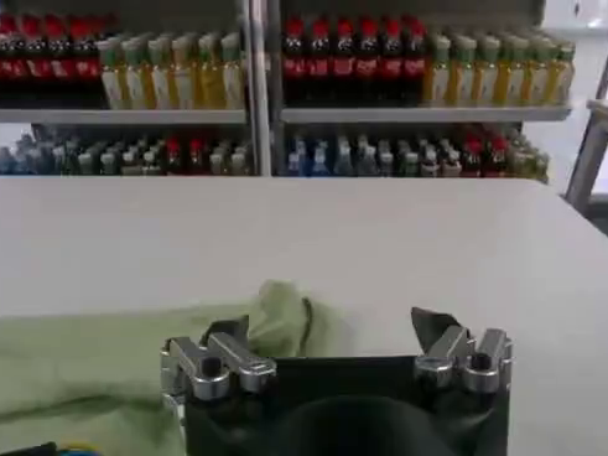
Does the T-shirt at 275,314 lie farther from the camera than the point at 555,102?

no

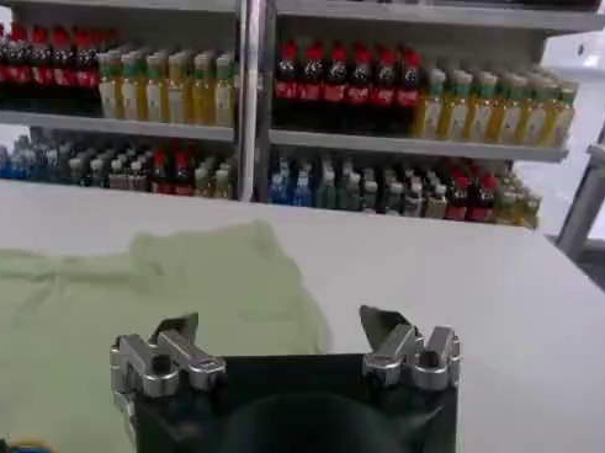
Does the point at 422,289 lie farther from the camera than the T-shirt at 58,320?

yes

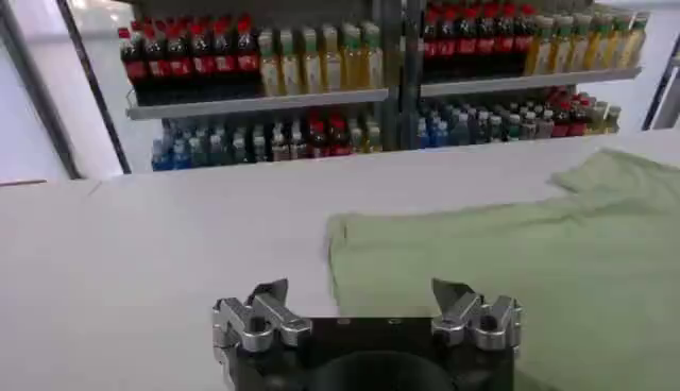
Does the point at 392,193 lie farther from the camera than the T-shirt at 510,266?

yes

